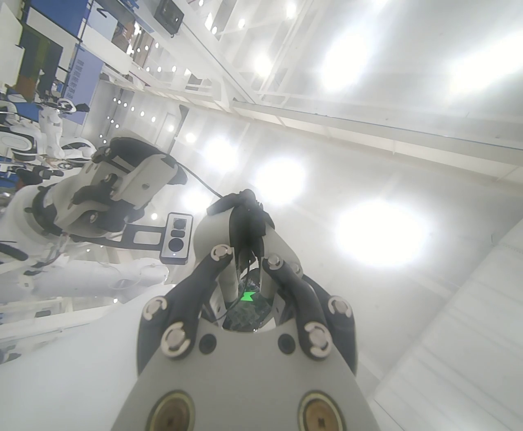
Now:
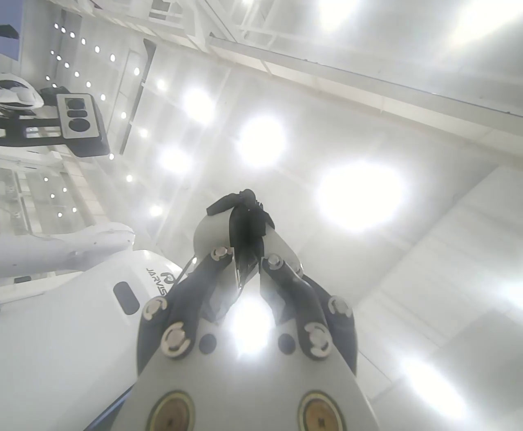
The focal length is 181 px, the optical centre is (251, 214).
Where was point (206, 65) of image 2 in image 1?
[229, 121]
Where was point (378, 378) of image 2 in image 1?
out of view
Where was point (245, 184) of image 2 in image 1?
hidden
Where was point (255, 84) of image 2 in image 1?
[271, 134]
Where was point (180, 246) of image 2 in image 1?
hidden
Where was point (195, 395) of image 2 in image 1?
on the gripper
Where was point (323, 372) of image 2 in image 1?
on the gripper
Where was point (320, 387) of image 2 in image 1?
on the gripper
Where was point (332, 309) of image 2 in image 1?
on the gripper
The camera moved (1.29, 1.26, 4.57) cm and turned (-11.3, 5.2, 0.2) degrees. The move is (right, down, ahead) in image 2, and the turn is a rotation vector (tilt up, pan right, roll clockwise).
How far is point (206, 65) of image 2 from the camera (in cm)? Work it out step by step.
Same point in image 1: (229, 121)
Lens distortion: small
Corrected for the turn = (229, 121) rotated by (11.3, -5.2, -0.2) degrees = (207, 68)
Shift in y = 68 − 65 = 3 px, too small to triangulate
Depth by eye ≈ 333.6 cm
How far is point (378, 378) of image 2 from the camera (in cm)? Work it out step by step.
Same point in image 1: out of view, so can't triangulate
Depth by eye ≈ 177.3 cm
